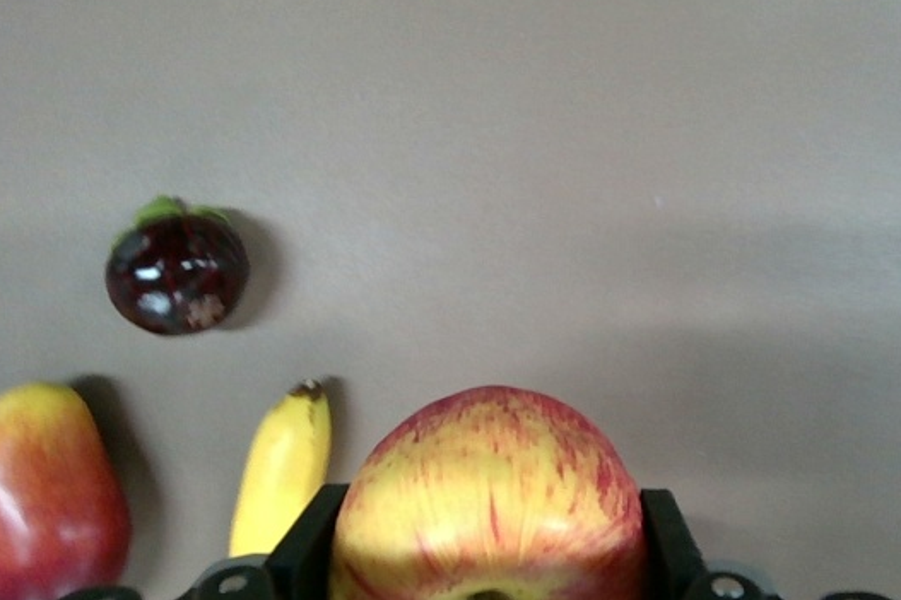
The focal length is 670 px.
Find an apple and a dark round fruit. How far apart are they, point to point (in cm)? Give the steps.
Apple: at (489, 527), depth ≈ 11.7 cm
Dark round fruit: at (176, 265), depth ≈ 29.8 cm
Gap across the image ≈ 16.3 cm
Depth gap = 29.8 − 11.7 = 18.1 cm
Straight-line distance = √(gap across the image² + depth gap²) = √(16.3² + 18.1²) = 24.4 cm
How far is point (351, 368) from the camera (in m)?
0.348
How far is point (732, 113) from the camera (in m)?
0.338
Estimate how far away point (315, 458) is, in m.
0.321
